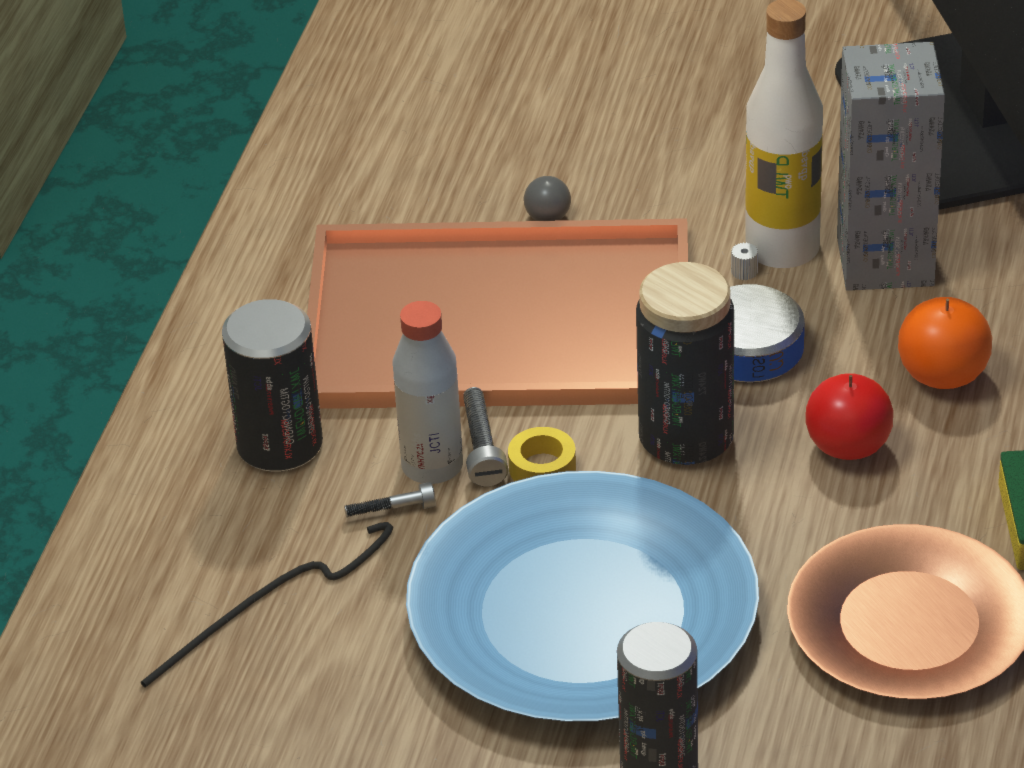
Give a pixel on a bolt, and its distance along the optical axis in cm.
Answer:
[395, 501], 251.4 cm

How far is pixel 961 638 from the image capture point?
2.40 meters

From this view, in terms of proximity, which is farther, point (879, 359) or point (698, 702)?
point (879, 359)

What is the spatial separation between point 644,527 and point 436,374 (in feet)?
0.62

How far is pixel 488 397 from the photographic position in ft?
8.54

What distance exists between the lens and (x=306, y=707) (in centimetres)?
237.9

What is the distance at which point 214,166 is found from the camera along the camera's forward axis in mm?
4403

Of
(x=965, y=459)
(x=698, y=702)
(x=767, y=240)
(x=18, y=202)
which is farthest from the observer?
(x=18, y=202)

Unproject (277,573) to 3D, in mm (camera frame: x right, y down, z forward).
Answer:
(-172, 139, 2481)

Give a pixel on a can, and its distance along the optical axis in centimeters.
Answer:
(765, 333), 260.6 centimeters

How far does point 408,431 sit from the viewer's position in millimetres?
2517

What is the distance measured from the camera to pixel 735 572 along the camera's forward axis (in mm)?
2436

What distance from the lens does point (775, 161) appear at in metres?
2.65

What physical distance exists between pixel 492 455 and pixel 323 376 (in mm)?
186

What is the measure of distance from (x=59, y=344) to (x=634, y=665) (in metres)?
2.05

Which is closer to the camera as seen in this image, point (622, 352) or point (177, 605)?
point (177, 605)

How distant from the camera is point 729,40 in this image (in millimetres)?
2955

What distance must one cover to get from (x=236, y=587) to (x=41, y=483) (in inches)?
60.26

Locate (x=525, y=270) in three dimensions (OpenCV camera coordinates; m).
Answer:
(0.011, -0.091, 2.726)
